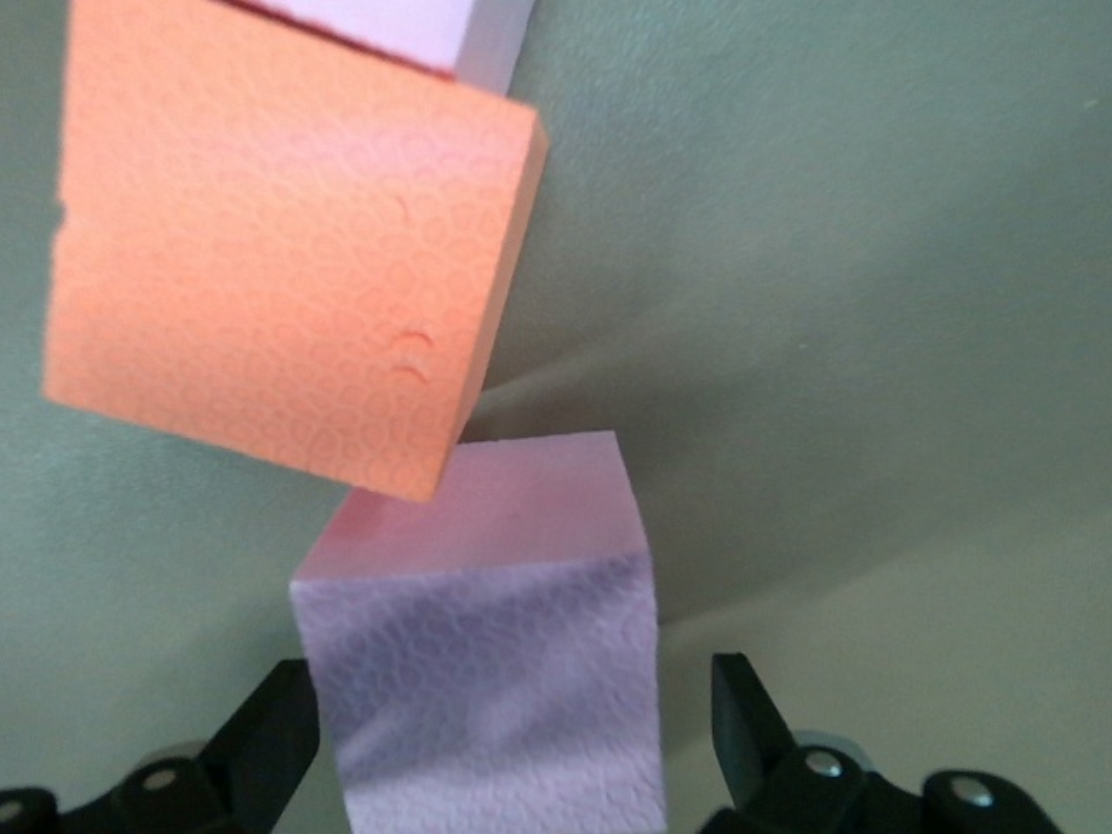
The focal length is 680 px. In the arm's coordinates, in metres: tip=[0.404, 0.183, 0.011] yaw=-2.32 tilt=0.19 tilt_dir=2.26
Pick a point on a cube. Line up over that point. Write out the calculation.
Cube: at (489, 650)
Spot straight below the gripper: (515, 664)
Error right in the picture ≈ 0.000 m
Error up in the picture ≈ 0.037 m
Picture right, in the arm's axes = (cos(yaw), sin(yaw)) = (cos(-2.32), sin(-2.32)) = (-0.681, -0.732)
Picture up, in the arm's axes = (-sin(yaw), cos(yaw)) = (0.732, -0.681)
Move = error right × picture right + error up × picture up = 0.000 × (-0.681, -0.732) + 0.037 × (0.732, -0.681) = (0.027, -0.025) m
Target = tip + move = (0.404, 0.183) + (0.027, -0.025) = (0.431, 0.158) m
Length of the move = √(0.027² + (-0.025)²) = 0.037 m
Lined up before the move (within 0.02 m)? 0.037 ≥ 0.02, so no
